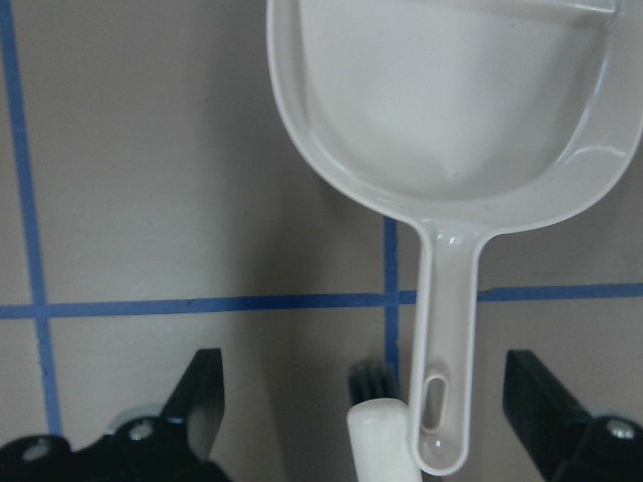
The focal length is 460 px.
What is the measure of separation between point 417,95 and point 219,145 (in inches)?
5.07

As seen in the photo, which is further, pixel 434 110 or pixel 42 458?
pixel 434 110

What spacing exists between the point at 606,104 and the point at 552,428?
9.98 inches

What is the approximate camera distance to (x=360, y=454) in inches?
10.66

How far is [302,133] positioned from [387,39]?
83mm

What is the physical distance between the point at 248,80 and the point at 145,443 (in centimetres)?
24.5

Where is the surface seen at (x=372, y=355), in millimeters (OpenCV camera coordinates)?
(32, 79, 317)

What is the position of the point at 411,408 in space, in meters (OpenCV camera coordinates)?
(0.041, 0.080, 0.221)

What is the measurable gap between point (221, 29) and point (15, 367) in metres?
0.258

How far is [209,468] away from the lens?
97mm

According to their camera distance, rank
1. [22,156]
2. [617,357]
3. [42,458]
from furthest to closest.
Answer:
1. [617,357]
2. [22,156]
3. [42,458]

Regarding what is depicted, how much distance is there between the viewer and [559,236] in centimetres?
31.7

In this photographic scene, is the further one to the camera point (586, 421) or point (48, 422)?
point (48, 422)

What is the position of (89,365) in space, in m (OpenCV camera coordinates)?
(-0.157, 0.083, 0.308)

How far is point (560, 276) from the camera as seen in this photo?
12.57 inches

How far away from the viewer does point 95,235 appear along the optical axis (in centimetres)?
30.0

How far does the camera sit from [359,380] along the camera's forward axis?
1.039 ft

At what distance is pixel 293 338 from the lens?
0.313 metres

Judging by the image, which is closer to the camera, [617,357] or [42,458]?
[42,458]

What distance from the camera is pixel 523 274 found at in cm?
31.8

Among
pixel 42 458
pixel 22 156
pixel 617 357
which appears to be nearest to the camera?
pixel 42 458

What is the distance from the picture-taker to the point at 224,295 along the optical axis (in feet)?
1.012

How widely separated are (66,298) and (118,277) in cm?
3.6
